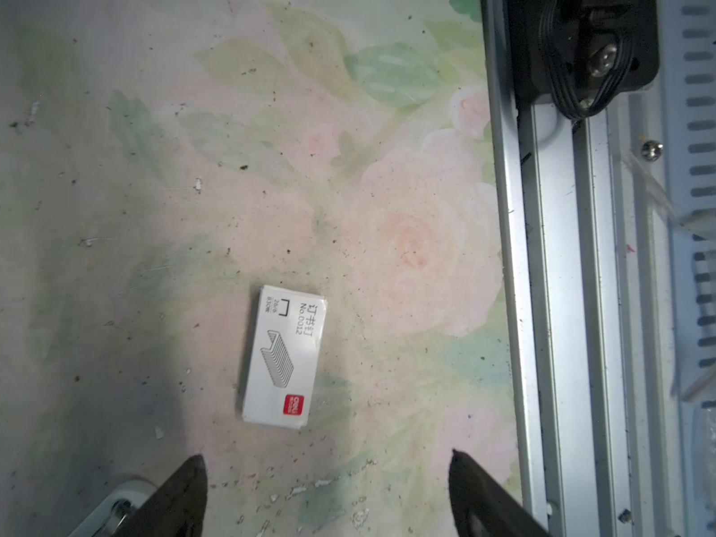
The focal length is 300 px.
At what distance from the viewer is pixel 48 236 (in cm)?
12.8

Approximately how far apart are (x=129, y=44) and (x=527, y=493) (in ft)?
0.966

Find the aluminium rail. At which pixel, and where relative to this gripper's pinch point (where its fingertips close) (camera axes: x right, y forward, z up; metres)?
(559,279), offset (0.118, 0.086, 0.052)

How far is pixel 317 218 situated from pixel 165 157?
7.7 cm

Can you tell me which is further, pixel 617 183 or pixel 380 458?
pixel 617 183

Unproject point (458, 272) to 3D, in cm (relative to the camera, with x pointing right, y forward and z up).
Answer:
(5.1, 16.5, -0.3)

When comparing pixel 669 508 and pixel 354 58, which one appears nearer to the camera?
pixel 354 58

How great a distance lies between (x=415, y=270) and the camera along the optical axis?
0.526 ft

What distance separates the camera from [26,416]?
122mm

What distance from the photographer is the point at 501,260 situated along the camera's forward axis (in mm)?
170

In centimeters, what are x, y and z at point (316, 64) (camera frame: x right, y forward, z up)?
(-2.2, 15.4, 9.3)

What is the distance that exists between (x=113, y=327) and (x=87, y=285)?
0.022m

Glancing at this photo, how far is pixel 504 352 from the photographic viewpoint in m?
0.168

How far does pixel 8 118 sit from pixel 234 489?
0.195m

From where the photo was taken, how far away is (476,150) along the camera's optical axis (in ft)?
0.555

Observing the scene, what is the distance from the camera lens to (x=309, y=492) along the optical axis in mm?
145

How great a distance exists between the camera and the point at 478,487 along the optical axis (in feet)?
0.248

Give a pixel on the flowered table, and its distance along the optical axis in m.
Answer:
(94, 233), 0.131 m
